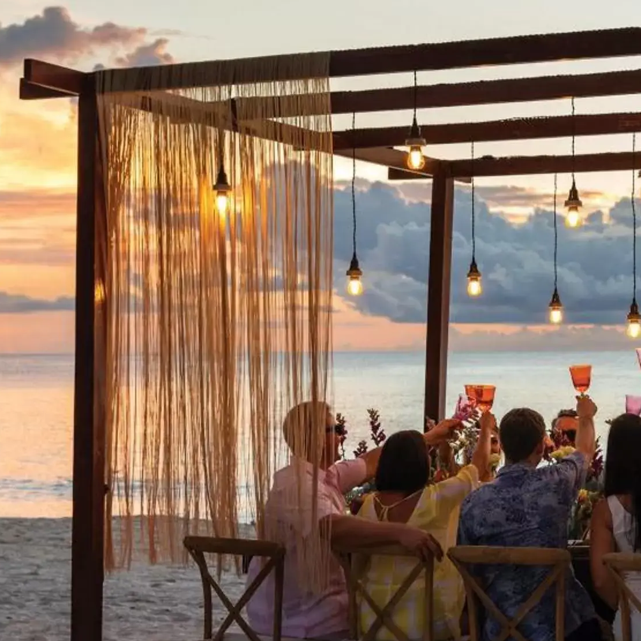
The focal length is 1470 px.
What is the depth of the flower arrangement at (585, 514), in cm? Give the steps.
Endpoints: (588, 489), (569, 546)
Physical size ≈ 25.2 cm
Size in the image = √((588 - 569)² + (546 - 489)²) = 60 px
Distance = focal length · physical size / size in the image = 1470 · 25.2 / 60 = 617.4 cm
